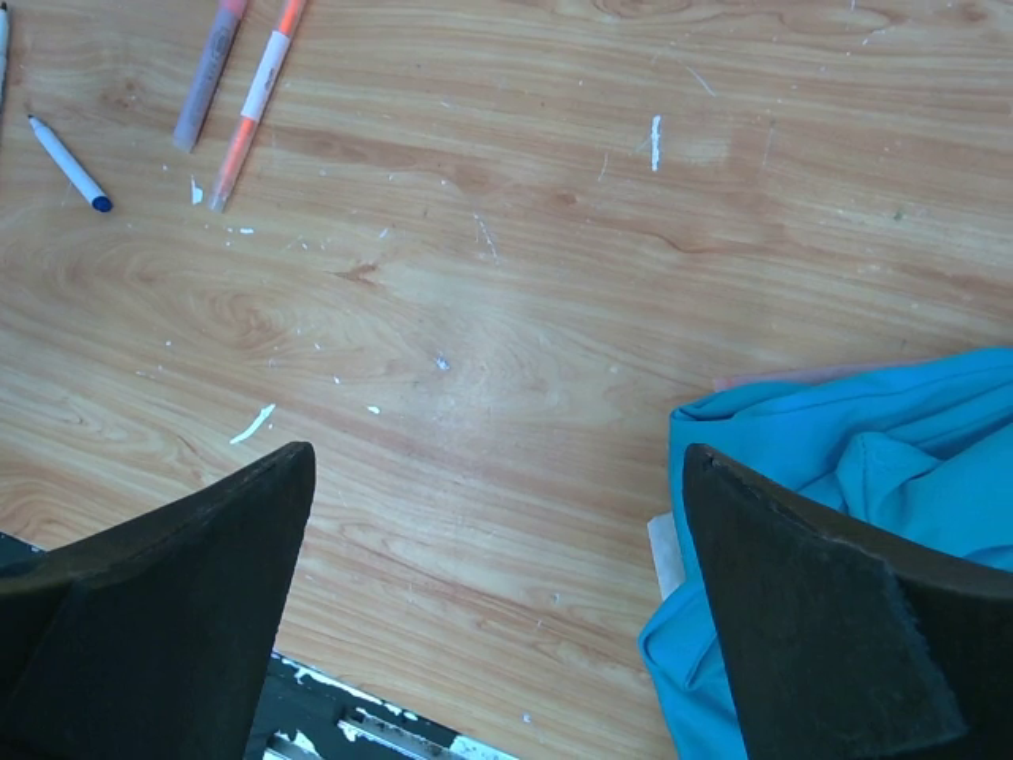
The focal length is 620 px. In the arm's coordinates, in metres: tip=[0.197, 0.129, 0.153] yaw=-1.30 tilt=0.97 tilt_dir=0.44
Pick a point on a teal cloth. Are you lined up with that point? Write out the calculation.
Teal cloth: at (855, 477)
Spot straight below the gripper: (561, 441)
Gap right in the image ~ 0.112 m
Gap up in the image ~ -0.010 m
Image right, in the arm's axes = (cos(yaw), sin(yaw)) = (cos(-1.30), sin(-1.30)) = (0.267, -0.964)
Image up, in the arm's axes = (-sin(yaw), cos(yaw)) = (0.964, 0.267)
Move = gap right * image right + gap up * image up = 0.112 * (0.267, -0.964) + (-0.010) * (0.964, 0.267) = (0.020, -0.111) m
New position = tip + move = (0.197, 0.129) + (0.020, -0.111) = (0.217, 0.018) m
Length of the move = sqrt(0.020**2 + (-0.111)**2) = 0.113 m
Lined up (within 0.02 m)? 0.113 >= 0.02, so no
